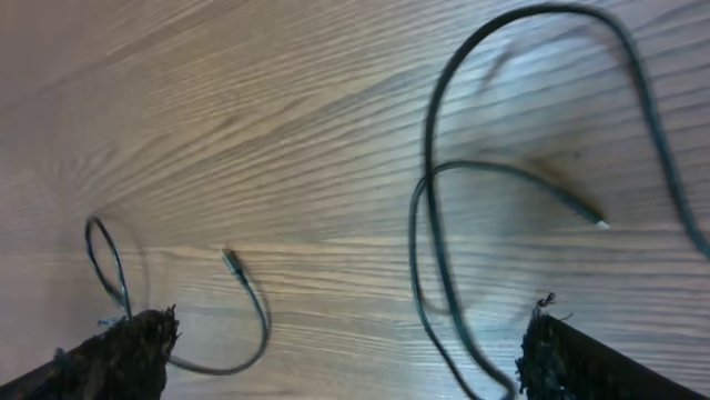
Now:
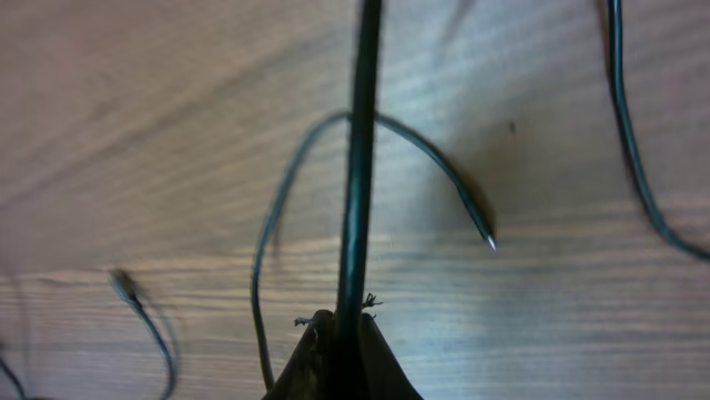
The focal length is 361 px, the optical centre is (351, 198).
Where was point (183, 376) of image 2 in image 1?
[272, 341]
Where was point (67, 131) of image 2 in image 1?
[198, 136]
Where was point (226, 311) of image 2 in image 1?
[315, 290]
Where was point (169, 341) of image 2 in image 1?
[264, 311]
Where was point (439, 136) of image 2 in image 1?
[511, 157]
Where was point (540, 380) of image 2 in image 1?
hidden
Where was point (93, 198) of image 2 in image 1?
[213, 190]
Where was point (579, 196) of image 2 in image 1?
[633, 214]
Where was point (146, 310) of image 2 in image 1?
[249, 284]
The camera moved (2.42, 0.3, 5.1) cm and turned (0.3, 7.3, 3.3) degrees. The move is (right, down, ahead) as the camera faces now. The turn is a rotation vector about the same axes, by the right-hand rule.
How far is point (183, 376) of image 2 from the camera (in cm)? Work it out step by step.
Match in image 1: (272, 341)
Lens distortion: small
Corrected for the turn = (272, 341) rotated by (-0.3, -7.3, -3.3) degrees = (231, 354)
Disparity in x = 231 - 183 = 48 px
Pixels from centre = 231 - 351 = -120 px
Depth = (focal length * move right - pixels from centre * move ahead) / disparity = (361 * 2.42 - (-120) * 5.1) / 48 = (873.62 - (-612)) / 48 = 1485.62 / 48 = 31.0 cm
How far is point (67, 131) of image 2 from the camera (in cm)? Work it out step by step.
Match in image 1: (198, 136)
Lens distortion: small
Corrected for the turn = (198, 136) rotated by (-0.3, -7.3, -3.3) degrees = (137, 145)
Disparity in x = 137 - 67 = 70 px
Pixels from centre = 137 - 351 = -214 px
Depth = (focal length * move right - pixels from centre * move ahead) / disparity = (361 * 2.42 - (-214) * 5.1) / 70 = (873.62 - (-1091.4)) / 70 = 1965.02 / 70 = 28.1 cm
